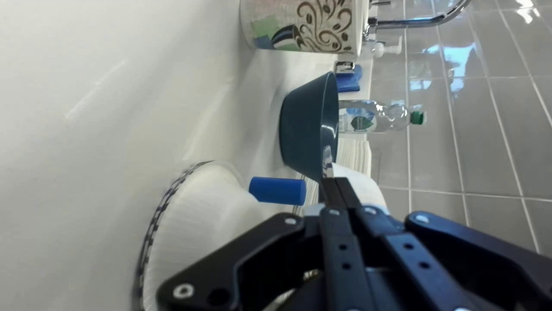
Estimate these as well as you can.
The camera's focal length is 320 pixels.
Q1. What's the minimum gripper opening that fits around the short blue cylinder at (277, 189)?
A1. 2.8 centimetres

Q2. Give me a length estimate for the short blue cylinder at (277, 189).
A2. 6.5 centimetres

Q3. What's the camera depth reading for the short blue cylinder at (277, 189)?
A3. 35.1 centimetres

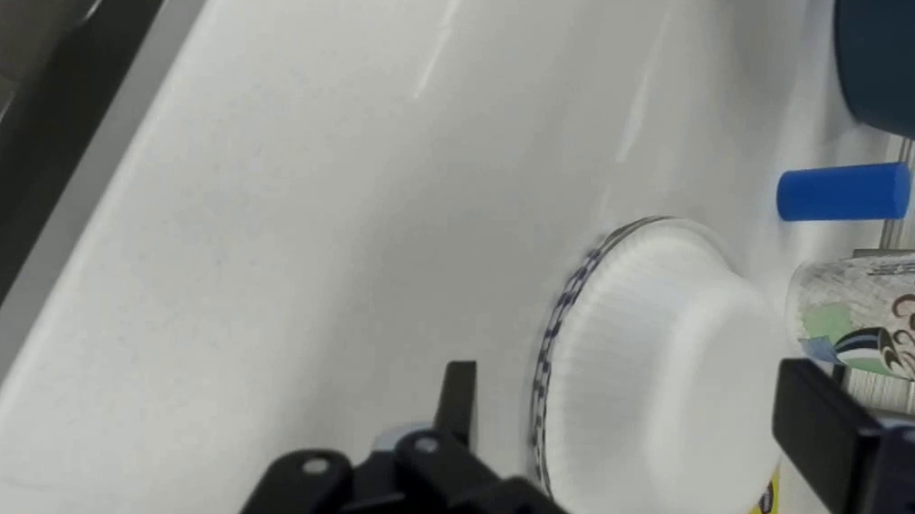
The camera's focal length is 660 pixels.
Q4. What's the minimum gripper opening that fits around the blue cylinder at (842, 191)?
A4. 2.9 centimetres

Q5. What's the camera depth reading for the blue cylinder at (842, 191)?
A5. 35.2 centimetres

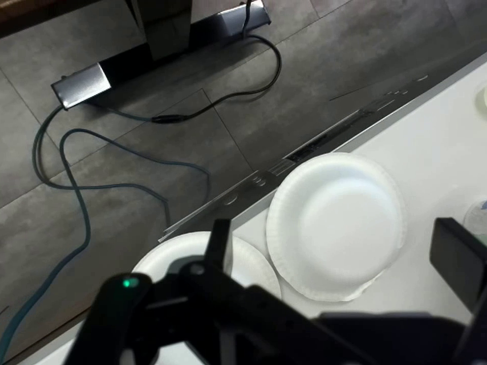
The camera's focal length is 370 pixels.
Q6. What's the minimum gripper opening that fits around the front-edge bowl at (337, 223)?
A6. 14.7 centimetres

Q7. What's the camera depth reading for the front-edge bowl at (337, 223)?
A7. 34.3 centimetres

